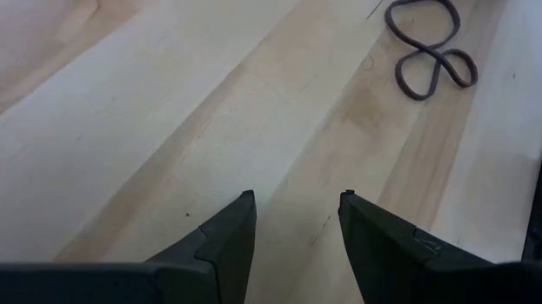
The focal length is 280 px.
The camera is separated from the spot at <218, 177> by 11 cm.
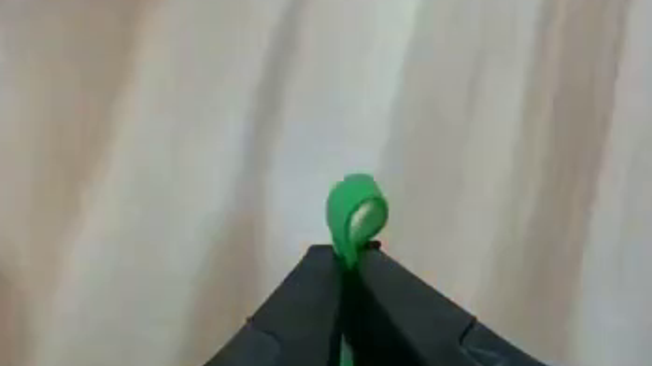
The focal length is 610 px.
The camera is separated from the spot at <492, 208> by 21 cm.
